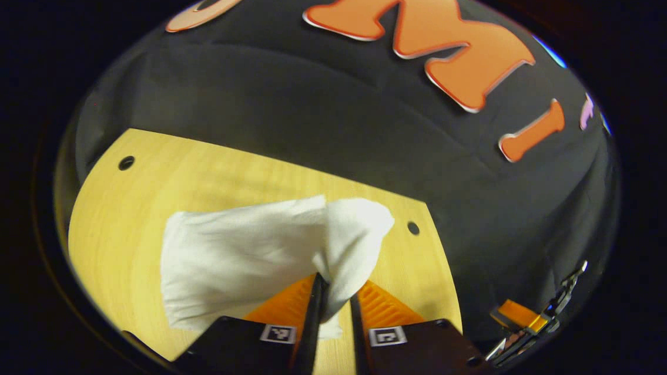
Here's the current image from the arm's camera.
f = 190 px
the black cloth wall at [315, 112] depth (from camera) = 36 centimetres
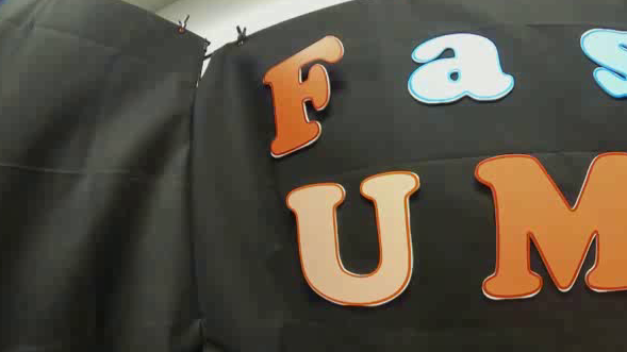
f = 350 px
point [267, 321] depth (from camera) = 81 centimetres
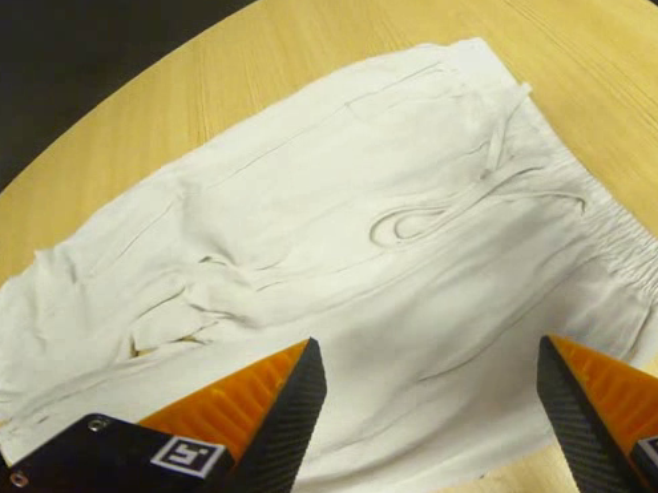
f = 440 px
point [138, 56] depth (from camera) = 50 centimetres
